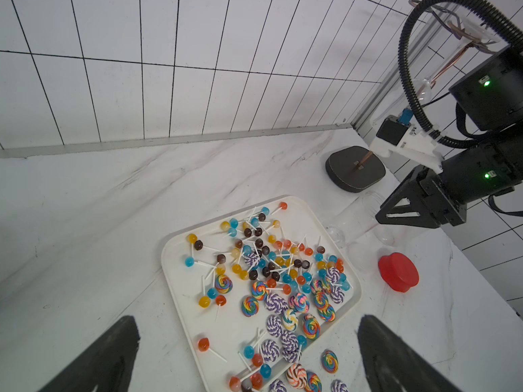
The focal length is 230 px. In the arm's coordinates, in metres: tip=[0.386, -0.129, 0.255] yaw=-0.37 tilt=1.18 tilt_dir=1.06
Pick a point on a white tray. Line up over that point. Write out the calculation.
White tray: at (231, 333)
Going straight down, the gripper lands at: (180, 372)
Gap right in the picture: about 0.060 m
Gap up in the picture: about 0.041 m
Picture right, in the arm's axes = (cos(yaw), sin(yaw)) = (cos(-0.37), sin(-0.37)) = (0.932, -0.362)
Picture up, in the arm's axes = (-sin(yaw), cos(yaw)) = (0.362, 0.932)
Move = gap right * picture right + gap up * picture up = 0.060 * (0.932, -0.362) + 0.041 * (0.362, 0.932) = (0.071, 0.016) m
Goal = tip + move = (0.386, -0.129) + (0.071, 0.016) = (0.457, -0.113) m
Length of the move = sqrt(0.071^2 + 0.016^2) = 0.073 m
Lined up before moving (within 0.02 m)? 0.073 >= 0.02, so no
